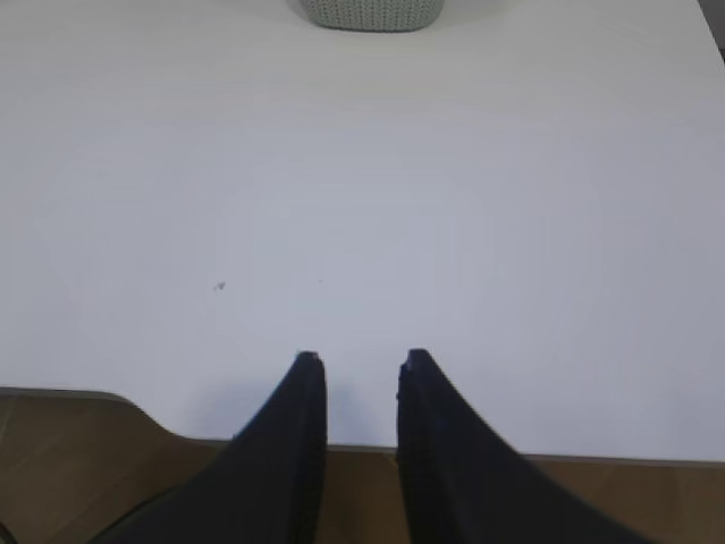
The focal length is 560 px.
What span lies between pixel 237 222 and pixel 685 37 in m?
0.411

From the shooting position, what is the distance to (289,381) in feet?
0.328

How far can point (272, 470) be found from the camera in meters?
0.076

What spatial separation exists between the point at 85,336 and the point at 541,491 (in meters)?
0.342

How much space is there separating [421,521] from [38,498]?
1001mm

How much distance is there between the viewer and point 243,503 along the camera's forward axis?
0.223 feet

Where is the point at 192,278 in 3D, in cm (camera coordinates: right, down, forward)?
(-11.2, 0.4, 37.0)

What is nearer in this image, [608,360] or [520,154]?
[608,360]

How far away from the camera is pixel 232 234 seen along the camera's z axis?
1.265 feet

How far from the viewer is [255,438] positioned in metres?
0.084

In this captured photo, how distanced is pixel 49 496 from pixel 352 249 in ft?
2.607

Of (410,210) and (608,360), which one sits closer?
(608,360)

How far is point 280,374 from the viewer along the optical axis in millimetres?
337

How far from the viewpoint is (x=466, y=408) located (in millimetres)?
93

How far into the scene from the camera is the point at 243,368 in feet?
1.111

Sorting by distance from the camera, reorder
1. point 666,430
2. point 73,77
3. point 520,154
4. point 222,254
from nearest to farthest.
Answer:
point 666,430
point 222,254
point 520,154
point 73,77

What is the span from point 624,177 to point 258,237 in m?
0.266

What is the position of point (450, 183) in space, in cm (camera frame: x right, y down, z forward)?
(6.5, -6.5, 40.3)

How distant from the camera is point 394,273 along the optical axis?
368 millimetres

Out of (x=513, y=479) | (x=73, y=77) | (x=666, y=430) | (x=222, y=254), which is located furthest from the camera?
(x=73, y=77)

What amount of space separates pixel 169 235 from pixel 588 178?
301 mm

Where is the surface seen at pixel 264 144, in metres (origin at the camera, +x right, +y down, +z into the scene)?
(-0.075, -0.098, 0.426)

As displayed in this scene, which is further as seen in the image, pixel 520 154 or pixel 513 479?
pixel 520 154
